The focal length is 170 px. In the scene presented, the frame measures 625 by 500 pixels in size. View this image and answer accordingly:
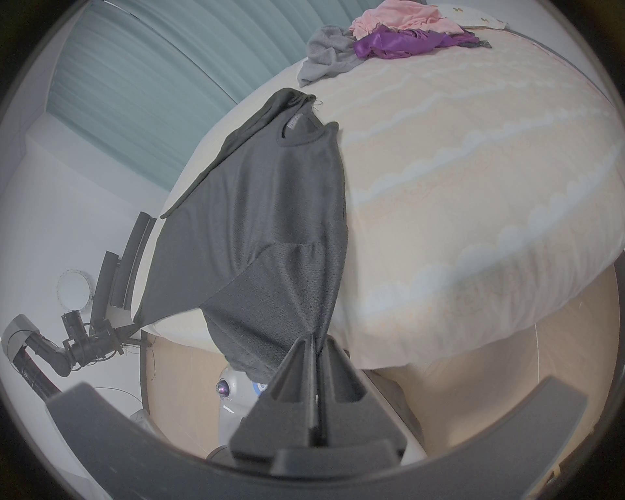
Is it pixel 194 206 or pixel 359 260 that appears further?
pixel 194 206

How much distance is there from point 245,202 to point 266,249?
9.9cm

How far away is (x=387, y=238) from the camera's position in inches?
4.05

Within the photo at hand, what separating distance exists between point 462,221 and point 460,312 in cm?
5.3

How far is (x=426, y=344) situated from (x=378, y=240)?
0.233 feet

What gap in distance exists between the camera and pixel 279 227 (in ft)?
0.45

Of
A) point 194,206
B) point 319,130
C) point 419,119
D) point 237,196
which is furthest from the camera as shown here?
point 194,206

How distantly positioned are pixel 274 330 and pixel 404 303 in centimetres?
8.7

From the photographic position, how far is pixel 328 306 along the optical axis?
0.321 feet

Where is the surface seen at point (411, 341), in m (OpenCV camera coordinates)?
(0.059, 0.054, 0.083)

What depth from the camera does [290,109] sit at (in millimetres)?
258

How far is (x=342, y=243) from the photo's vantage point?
109 mm

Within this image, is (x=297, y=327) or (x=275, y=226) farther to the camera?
(x=275, y=226)

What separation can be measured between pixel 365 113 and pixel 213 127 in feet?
4.72

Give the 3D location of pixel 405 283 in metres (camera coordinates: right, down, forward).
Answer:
(0.054, 0.019, 0.089)

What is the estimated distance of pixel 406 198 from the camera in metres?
0.10

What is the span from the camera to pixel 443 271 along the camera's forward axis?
0.08 m

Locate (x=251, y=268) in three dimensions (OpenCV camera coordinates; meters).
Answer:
(-0.054, 0.016, 0.142)

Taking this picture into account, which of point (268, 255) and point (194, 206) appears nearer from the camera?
point (268, 255)

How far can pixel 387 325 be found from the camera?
0.09 m

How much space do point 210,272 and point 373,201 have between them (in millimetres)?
198

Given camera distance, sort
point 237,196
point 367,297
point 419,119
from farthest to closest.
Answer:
point 237,196 > point 419,119 > point 367,297

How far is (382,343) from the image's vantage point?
9.1cm
